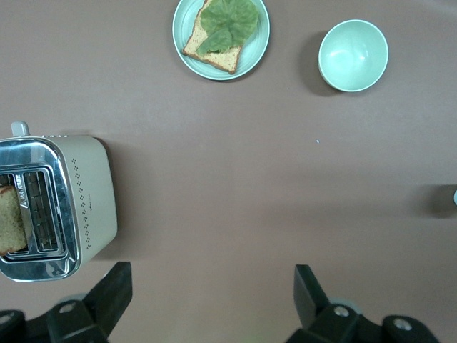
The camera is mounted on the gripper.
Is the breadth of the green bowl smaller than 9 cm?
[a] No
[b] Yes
[a]
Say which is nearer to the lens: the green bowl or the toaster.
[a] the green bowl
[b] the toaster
[b]
